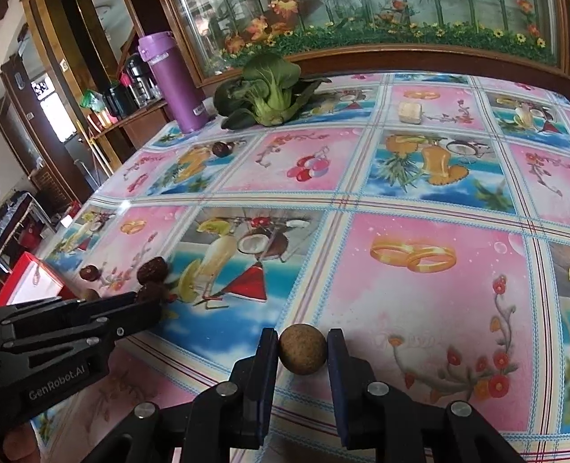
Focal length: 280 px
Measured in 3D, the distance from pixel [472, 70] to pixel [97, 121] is 223.8 cm.
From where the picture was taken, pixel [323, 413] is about 10.5 cm away.
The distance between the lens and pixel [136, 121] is 138.8 cm.
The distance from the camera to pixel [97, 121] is 155.6 cm.
